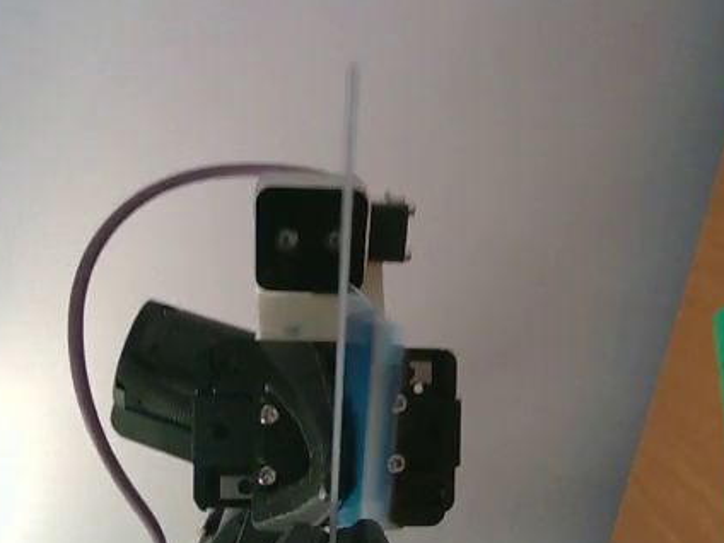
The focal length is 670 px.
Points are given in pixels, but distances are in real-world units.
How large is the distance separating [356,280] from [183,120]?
43.5 cm

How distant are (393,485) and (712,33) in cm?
56.6

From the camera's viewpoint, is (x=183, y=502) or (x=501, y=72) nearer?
(x=501, y=72)

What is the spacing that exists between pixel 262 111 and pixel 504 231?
0.255 m

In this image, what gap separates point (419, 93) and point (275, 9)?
0.149m

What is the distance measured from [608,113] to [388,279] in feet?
0.831

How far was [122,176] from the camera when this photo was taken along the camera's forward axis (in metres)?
0.634

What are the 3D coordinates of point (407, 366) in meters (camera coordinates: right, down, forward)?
(0.017, 0.037, 0.260)

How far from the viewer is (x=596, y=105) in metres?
0.632

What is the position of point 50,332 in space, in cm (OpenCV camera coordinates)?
(-31.7, 6.1, 66.1)

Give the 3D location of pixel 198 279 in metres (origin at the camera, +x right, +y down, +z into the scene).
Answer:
(-0.160, 0.008, 0.652)

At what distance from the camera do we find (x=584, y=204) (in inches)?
25.55

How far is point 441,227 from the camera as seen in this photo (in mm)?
652

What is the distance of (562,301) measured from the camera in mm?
666

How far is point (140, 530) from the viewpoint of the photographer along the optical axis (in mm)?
706

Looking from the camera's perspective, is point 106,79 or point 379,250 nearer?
point 379,250

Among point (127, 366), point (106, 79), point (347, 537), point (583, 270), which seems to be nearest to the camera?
point (347, 537)

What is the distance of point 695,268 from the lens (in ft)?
1.878

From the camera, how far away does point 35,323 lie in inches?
25.92

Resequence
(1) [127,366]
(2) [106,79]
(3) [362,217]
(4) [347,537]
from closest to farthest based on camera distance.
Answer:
(4) [347,537] < (3) [362,217] < (1) [127,366] < (2) [106,79]

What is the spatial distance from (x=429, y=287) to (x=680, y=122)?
0.900 ft

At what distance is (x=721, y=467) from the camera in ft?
1.607

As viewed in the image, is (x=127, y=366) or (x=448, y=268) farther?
(x=448, y=268)
